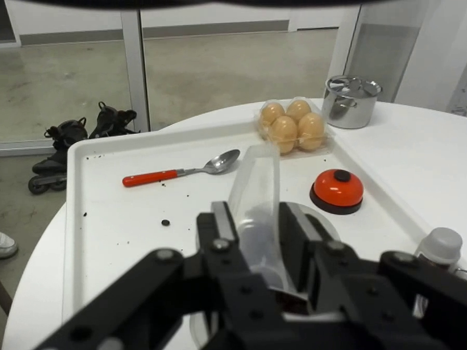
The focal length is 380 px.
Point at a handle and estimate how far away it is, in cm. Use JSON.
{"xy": [137, 180], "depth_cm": 59.6}
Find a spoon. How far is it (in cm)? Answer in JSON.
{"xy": [218, 164], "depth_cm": 60.5}
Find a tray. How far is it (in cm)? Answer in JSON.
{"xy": [114, 232], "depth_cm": 52.8}
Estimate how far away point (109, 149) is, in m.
0.65
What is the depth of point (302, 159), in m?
0.64
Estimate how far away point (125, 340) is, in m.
0.09
